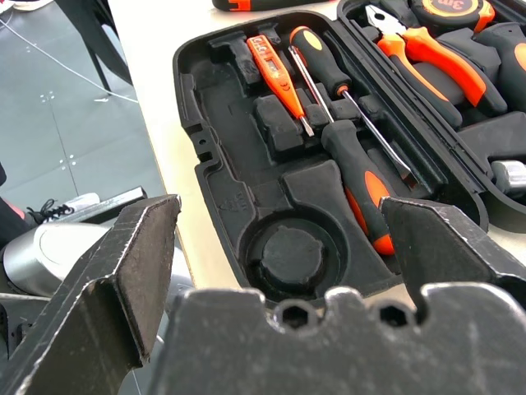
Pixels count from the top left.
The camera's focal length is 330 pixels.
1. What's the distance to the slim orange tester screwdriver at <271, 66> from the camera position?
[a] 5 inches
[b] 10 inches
b
